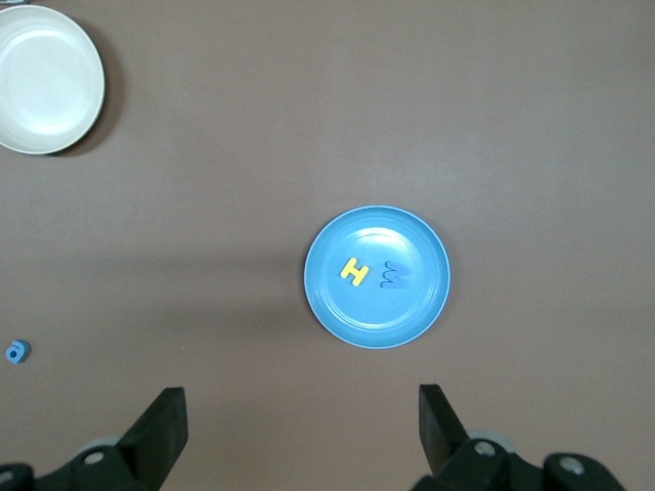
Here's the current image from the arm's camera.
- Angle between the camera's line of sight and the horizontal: 85°
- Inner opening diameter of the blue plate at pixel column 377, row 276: 186 millimetres
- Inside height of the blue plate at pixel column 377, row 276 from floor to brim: 16 millimetres
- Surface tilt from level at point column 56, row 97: 1°
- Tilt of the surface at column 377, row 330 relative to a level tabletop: 20°
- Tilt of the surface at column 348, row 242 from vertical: 86°
